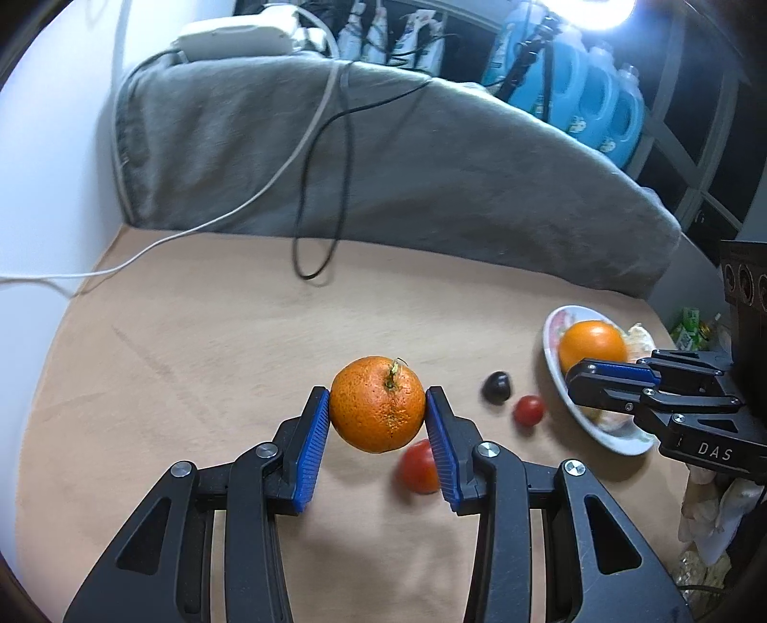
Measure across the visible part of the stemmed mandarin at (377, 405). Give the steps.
Actual size ≈ 4.0 cm
Edge pixels: (377, 355), (377, 454)
Size in the image = 454 - 355 = 99 px
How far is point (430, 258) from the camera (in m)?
0.324
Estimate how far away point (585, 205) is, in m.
0.282
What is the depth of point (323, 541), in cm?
12.5
